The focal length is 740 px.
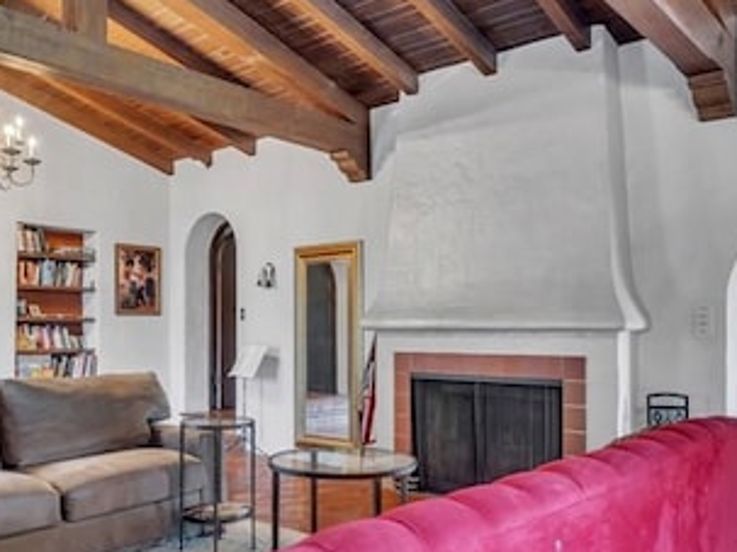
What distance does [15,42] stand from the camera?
3.77 metres

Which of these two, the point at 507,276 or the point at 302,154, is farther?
the point at 302,154

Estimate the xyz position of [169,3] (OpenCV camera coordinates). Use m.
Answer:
(-1.35, -1.83, 5.14)

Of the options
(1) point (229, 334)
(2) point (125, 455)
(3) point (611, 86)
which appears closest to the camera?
(2) point (125, 455)

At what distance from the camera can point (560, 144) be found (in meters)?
4.90

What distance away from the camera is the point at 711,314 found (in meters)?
4.54

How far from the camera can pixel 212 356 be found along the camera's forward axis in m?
9.00

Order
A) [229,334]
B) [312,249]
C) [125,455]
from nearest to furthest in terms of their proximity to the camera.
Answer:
[125,455] < [312,249] < [229,334]

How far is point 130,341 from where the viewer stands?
24.9ft

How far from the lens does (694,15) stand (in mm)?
3829

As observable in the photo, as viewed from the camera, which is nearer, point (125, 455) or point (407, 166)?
point (125, 455)

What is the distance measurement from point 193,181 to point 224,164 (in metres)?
0.50

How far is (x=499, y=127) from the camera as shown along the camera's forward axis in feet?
17.1

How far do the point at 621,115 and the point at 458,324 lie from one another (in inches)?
67.8

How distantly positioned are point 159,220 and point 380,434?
364 cm

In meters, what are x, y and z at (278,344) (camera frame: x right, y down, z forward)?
(-0.86, 0.66, 7.05)

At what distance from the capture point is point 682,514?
6.18ft

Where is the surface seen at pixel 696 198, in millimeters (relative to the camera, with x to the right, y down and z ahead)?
(2019, -470, 4650)

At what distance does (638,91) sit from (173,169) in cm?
488

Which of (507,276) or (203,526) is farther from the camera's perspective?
(507,276)

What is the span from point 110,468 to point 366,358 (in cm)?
285

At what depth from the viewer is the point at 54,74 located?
13.3 ft

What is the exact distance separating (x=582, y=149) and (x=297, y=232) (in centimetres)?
295
